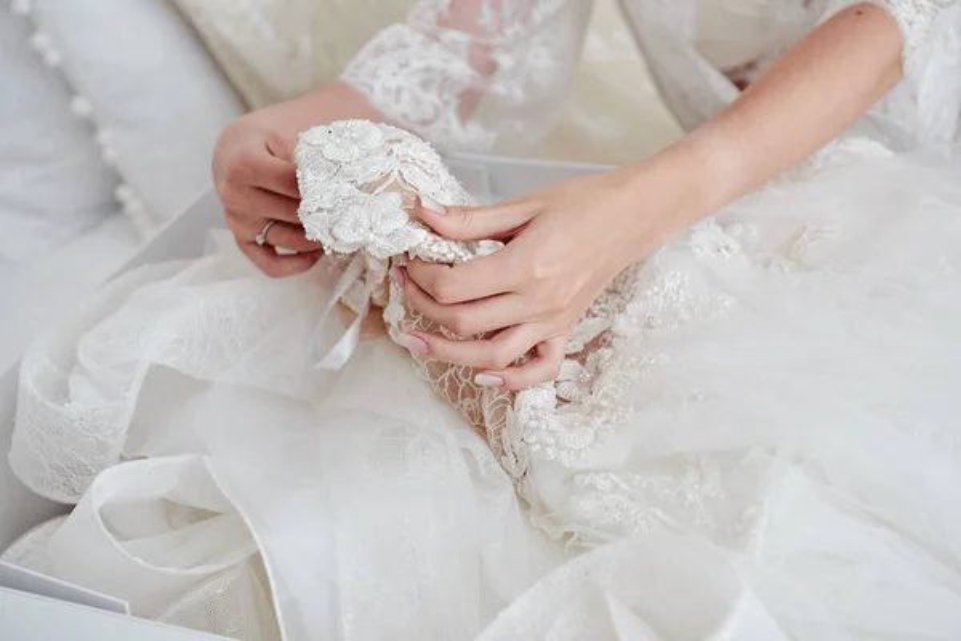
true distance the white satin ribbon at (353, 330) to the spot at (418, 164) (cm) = 9.1
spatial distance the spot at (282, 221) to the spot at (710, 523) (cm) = 27.9
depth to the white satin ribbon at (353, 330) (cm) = 65.0
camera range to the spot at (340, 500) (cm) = 62.0
